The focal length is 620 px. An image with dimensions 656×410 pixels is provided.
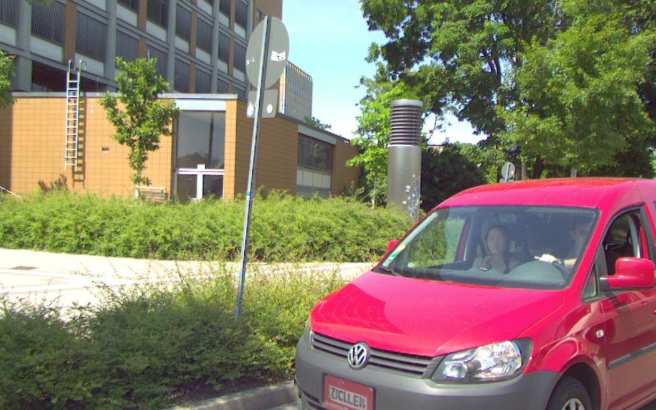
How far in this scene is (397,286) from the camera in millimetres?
4114

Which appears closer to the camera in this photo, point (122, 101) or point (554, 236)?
point (554, 236)

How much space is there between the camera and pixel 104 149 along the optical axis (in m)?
23.0

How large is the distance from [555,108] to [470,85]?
22170mm

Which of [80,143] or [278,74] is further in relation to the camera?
[80,143]

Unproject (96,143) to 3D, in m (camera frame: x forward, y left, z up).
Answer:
(23.01, 8.88, 2.26)

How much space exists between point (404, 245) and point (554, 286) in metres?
1.36

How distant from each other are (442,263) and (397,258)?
1.33 feet

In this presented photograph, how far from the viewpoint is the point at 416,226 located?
499cm

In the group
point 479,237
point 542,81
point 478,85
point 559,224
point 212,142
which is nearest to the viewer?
point 479,237

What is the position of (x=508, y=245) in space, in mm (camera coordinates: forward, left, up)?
(5976, -1674, -368)

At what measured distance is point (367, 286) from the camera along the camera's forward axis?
418 cm

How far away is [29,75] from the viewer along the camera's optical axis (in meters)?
27.8

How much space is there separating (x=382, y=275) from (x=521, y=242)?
7.98 feet

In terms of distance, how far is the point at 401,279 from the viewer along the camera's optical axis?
422 centimetres

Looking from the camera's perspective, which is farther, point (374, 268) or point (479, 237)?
point (479, 237)

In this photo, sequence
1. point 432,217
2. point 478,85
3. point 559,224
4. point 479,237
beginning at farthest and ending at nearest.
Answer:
1. point 478,85
2. point 559,224
3. point 479,237
4. point 432,217

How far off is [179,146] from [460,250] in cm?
1928

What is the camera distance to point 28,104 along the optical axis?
23441 millimetres

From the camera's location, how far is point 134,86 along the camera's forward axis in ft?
54.3

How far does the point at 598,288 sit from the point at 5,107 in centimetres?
2482

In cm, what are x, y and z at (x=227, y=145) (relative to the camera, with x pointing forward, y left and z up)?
(2221, 367, 207)

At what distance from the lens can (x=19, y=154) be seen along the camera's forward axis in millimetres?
23503
